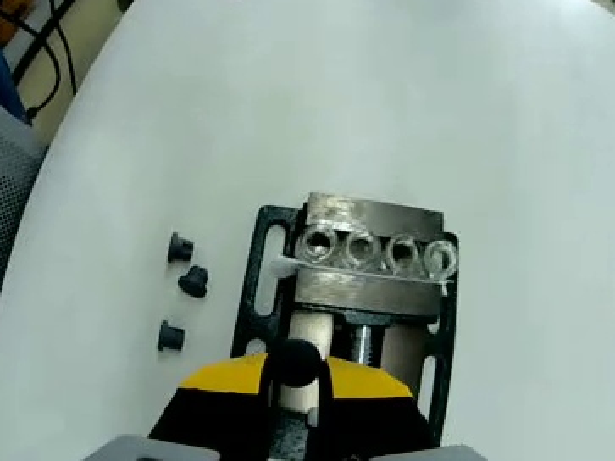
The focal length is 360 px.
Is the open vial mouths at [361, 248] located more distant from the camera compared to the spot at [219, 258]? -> no
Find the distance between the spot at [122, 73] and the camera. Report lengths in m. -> around 0.26 m
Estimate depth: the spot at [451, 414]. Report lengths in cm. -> around 20 cm
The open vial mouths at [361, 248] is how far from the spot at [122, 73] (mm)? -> around 244 mm
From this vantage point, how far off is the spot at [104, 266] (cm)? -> around 21 cm
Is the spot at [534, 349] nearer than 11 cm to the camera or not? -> no
